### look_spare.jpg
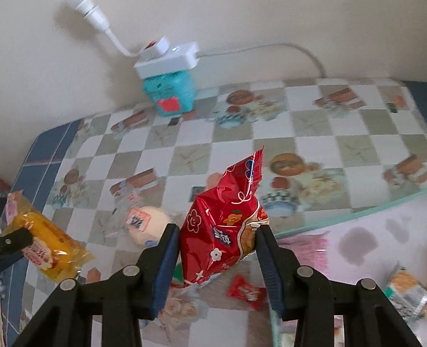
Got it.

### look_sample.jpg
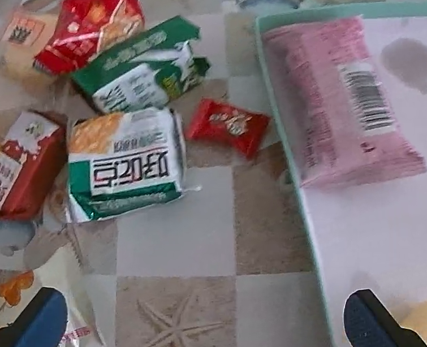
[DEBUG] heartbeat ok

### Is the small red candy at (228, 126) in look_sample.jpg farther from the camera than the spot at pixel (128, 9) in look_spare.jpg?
No.

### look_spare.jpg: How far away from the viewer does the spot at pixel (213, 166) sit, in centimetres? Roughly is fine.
Approximately 33 cm.

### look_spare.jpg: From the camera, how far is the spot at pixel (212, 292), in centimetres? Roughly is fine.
Approximately 24 cm.

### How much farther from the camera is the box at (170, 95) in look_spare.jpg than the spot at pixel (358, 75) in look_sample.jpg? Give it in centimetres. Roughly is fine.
21 cm.

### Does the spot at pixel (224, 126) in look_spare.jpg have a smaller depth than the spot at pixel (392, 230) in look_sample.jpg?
No.

